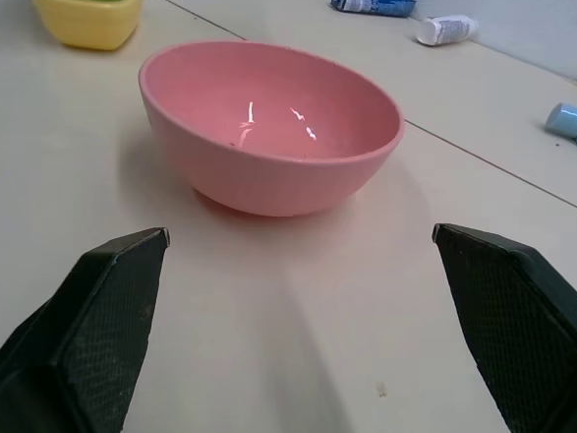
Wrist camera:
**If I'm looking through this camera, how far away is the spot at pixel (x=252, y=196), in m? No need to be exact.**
0.17 metres.

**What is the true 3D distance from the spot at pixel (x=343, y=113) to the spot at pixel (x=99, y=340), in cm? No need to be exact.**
21 centimetres.

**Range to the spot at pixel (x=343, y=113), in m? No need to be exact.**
0.25 metres.

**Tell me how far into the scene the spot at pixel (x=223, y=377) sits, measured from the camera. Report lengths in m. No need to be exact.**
0.14 metres.

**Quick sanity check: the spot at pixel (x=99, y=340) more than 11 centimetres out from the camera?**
No.

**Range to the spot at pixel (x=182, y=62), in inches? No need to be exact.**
8 inches.

